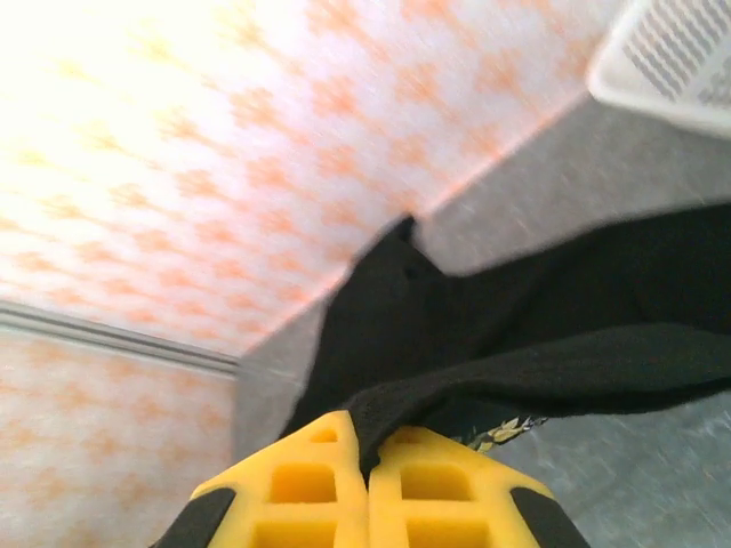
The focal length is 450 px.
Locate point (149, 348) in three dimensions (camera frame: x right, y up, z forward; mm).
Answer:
(-434, -154, 871)

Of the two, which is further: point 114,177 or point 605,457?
point 114,177

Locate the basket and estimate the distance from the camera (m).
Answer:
(675, 51), 0.409 m

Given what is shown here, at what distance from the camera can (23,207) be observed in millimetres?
585

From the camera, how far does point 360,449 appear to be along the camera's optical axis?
75 mm

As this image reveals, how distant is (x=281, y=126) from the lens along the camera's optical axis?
0.53 metres

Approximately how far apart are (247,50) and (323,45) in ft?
0.26

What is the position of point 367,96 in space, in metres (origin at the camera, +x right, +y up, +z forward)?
(-0.003, 0.200, 0.513)

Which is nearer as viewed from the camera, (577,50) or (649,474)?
(649,474)

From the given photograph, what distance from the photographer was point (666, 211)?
40.7 centimetres

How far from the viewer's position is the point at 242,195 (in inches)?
24.17

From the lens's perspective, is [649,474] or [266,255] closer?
[649,474]

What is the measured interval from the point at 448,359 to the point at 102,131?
0.48 metres

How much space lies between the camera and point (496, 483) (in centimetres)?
6.4

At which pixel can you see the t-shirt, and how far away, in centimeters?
(548, 331), 44.4 centimeters

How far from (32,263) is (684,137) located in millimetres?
859

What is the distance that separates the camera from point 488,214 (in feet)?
1.88

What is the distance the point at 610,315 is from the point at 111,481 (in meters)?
0.79

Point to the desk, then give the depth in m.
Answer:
(639,171), 0.444 m

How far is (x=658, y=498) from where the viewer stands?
0.34m
